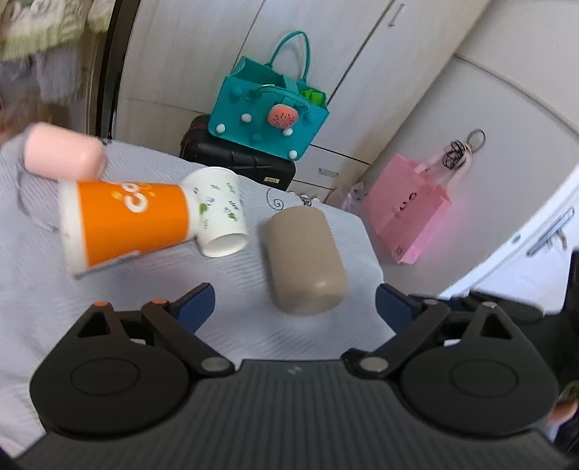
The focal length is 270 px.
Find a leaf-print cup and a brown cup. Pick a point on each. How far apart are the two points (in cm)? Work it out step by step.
Leaf-print cup: pixel (222, 230), depth: about 26.1 cm
Brown cup: pixel (308, 273), depth: about 26.0 cm
Difference in the image plane: about 9.5 cm
Depth difference = 26.1 - 26.0 = 0.1 cm
Straight-line distance = sqrt(difference in the image plane^2 + depth difference^2) = sqrt(9.5^2 + 0.1^2) = 9.5 cm
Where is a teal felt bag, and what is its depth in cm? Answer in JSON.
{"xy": [266, 111], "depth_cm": 67.9}
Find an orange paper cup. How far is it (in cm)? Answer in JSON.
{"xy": [107, 221], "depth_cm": 18.3}
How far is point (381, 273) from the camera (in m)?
0.419
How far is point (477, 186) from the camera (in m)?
0.689
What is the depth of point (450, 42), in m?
0.736
